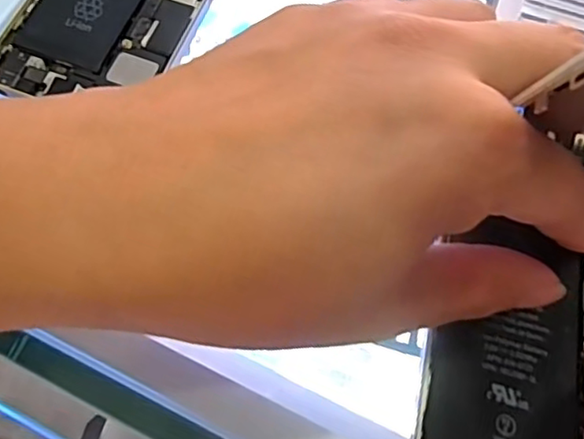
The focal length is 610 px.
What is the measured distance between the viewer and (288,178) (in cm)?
10.7

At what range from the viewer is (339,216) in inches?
4.20

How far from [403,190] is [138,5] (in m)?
0.13

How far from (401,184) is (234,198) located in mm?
29

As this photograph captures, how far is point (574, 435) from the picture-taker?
0.16 meters

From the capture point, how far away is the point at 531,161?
0.12 m

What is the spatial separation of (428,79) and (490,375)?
0.08m

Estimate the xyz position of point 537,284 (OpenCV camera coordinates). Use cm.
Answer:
(5.8, 1.4, 15.4)

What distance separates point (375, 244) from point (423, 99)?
1.09 inches

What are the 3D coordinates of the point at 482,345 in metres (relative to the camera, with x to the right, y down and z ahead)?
(0.046, 0.029, 0.163)

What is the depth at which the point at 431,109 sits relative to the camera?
0.11 meters

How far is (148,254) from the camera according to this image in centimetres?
11.0

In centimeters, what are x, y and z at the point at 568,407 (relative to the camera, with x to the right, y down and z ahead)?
(6.4, 4.2, 15.9)

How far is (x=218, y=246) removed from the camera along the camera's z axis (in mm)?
108

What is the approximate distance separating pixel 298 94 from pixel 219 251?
33mm

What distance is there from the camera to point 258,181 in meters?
0.11

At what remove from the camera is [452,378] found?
161 mm
